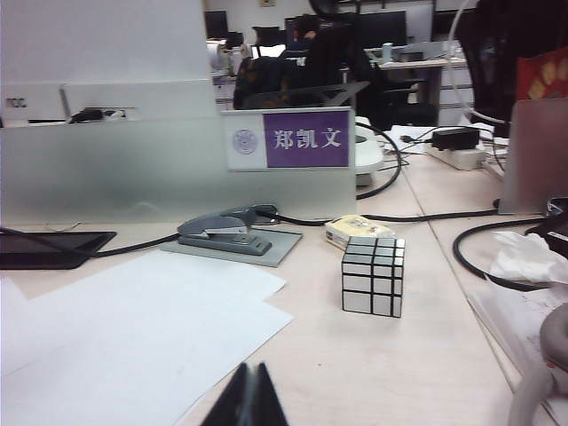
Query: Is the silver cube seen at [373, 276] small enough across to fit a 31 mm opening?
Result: No.
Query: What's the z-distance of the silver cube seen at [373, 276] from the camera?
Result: 38.4 cm.
